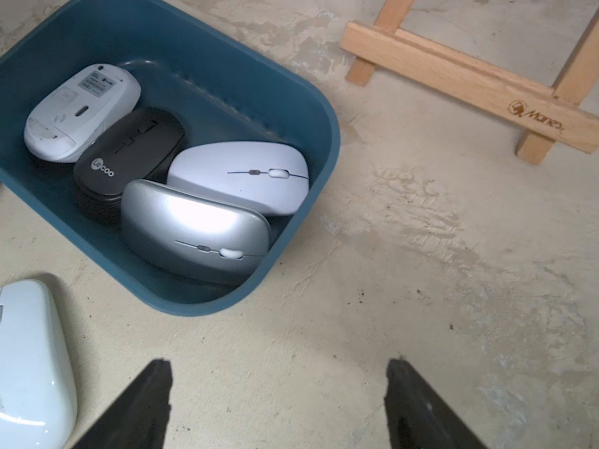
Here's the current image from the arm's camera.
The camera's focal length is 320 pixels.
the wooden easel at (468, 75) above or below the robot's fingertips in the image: above
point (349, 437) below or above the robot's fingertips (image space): below
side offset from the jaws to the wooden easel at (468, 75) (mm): 134 to the right
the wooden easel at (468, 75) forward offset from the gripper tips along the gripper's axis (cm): 18
